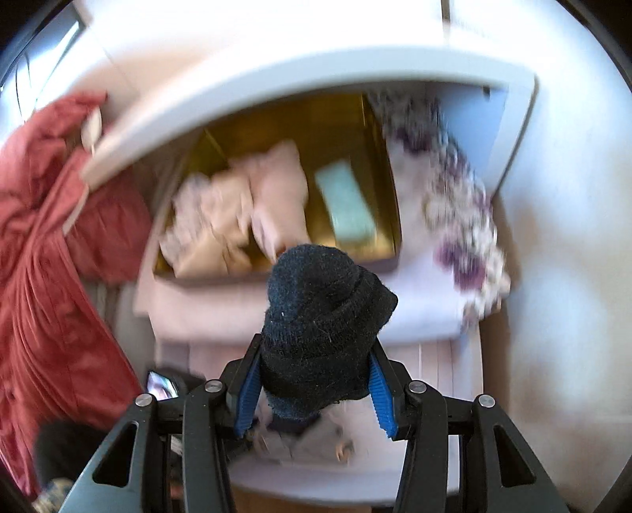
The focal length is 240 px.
The camera sees the point at (x=325, y=302) at a depth of 9.1 centimetres.
The point at (x=269, y=341) lies at roughly 9.4 centimetres from the camera.
The photo places the point at (x=283, y=330) at a depth of 9.0 centimetres.
The distance between the lens and the point at (x=264, y=304) is 23.8 centimetres.
Depth comparison of the point at (x=272, y=315) and the point at (x=119, y=353): the farther is the point at (x=119, y=353).
The distance from the point at (x=315, y=215) to the point at (x=119, y=353) is 30.9 centimetres.
Between the point at (x=264, y=304) and the point at (x=269, y=341), the distance is 14.8 centimetres.
